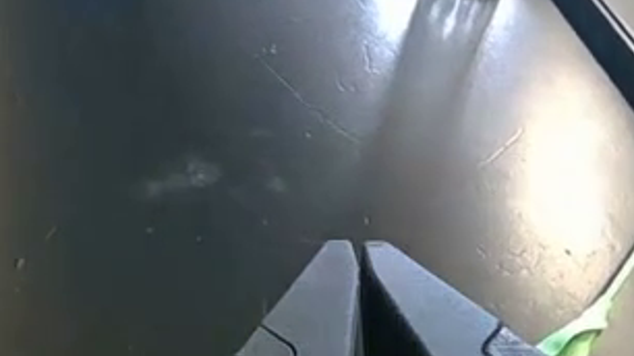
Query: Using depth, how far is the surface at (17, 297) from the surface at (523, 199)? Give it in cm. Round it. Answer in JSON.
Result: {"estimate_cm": 26}
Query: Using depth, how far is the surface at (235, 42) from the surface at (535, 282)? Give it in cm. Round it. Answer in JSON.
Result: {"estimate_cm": 20}
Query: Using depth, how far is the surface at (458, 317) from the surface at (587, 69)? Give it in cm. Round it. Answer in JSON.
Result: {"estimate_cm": 46}
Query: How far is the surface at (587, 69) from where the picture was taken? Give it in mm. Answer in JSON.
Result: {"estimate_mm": 490}
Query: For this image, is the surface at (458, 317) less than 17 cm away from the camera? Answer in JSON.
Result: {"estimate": true}
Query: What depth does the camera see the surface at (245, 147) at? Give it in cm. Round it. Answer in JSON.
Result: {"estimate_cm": 32}
